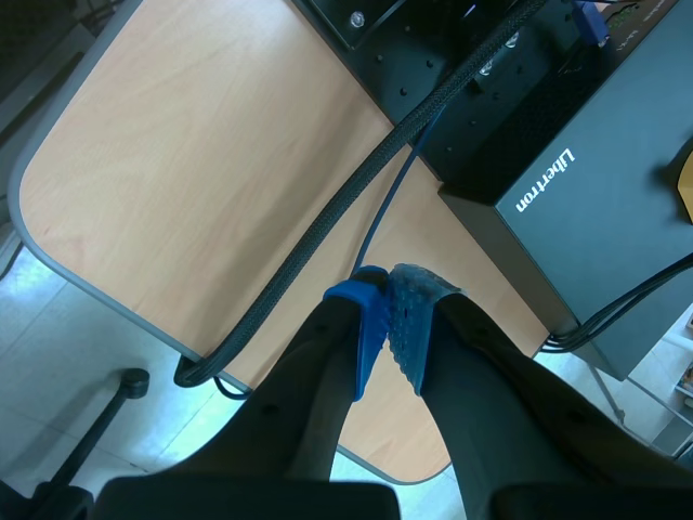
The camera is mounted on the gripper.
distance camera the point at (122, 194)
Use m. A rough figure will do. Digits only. 0.28
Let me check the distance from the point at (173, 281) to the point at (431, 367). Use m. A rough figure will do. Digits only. 0.26
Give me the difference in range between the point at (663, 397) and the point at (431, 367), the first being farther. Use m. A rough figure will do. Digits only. 1.90
